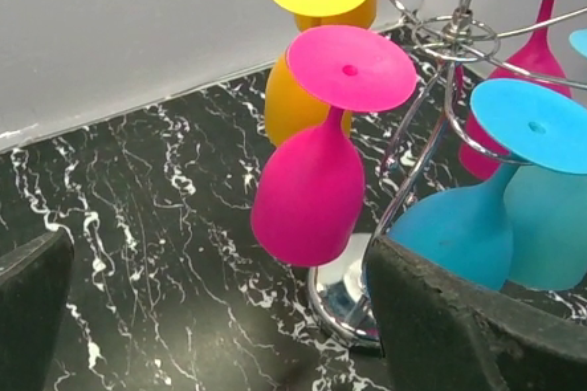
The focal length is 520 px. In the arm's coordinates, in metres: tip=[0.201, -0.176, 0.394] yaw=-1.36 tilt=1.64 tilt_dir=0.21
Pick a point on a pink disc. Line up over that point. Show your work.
Pink disc: pixel (349, 66)
Going straight down, the gripper lands: below the image
Offset right in the image ≈ 0.073 m
Offset up in the image ≈ 0.169 m
Image right, in the arm's axes = (cos(yaw), sin(yaw)) = (cos(-1.36), sin(-1.36)) = (0.209, -0.978)
Image up, in the arm's axes = (-sin(yaw), cos(yaw)) = (0.978, 0.209)
Move = offset right * image right + offset up * image up = 0.073 * (0.209, -0.978) + 0.169 * (0.978, 0.209) = (0.181, -0.036) m
New position = tip + move = (0.201, -0.176) + (0.181, -0.036) = (0.382, -0.212) m
Length of the move = sqrt(0.181^2 + (-0.036)^2) = 0.185 m
Lined up before moving (within 0.02 m)? 0.185 >= 0.02, so no
